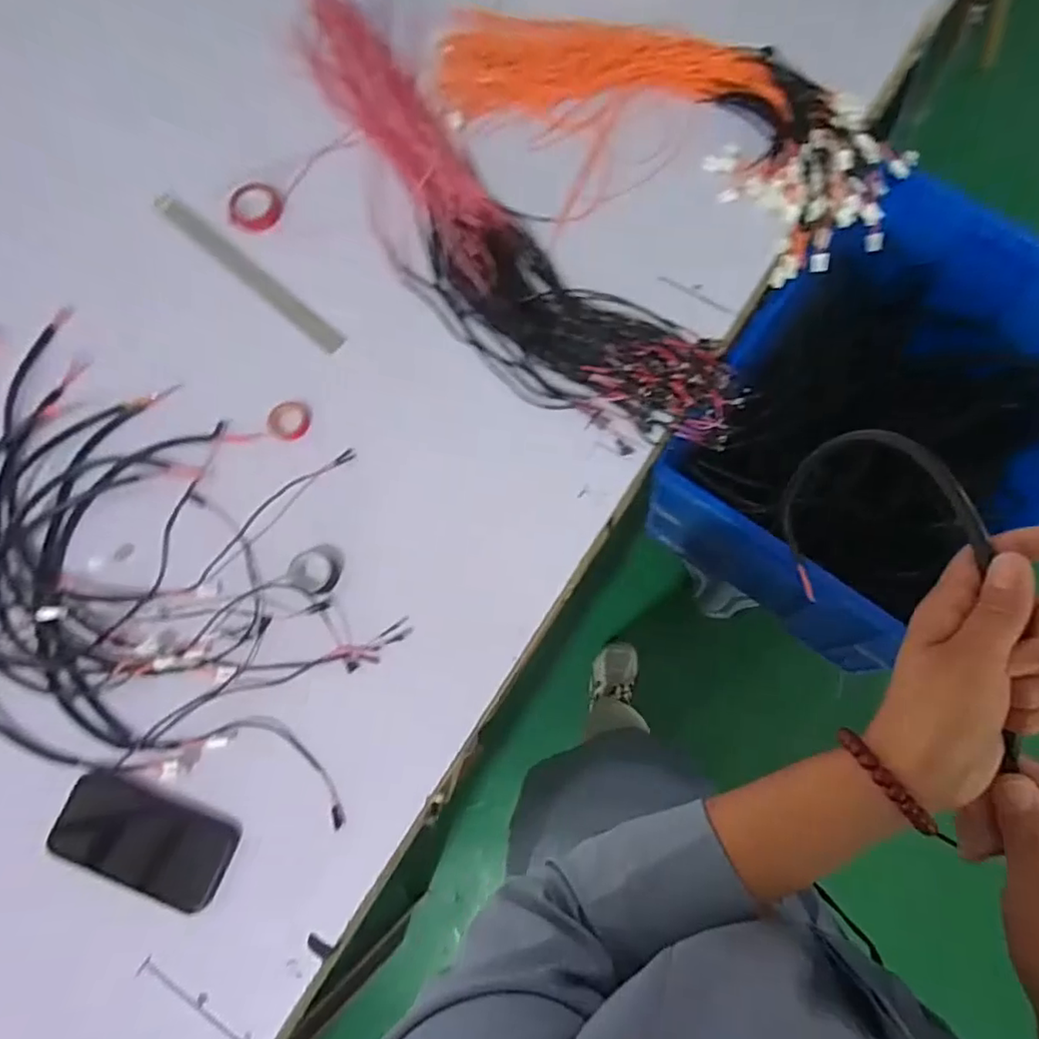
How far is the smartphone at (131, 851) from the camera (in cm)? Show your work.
Edge pixels: (65, 803), (225, 874)
Actual span parallel to the image plane: about 16.3 cm
Span in the image = sqrt((225 - 65)^2 + (874 - 803)^2) = 175 px
Focal length: about 600 px
Distance = focal length * actual span / span in the image = 600 * 16.3 / 175 = 55.9 cm
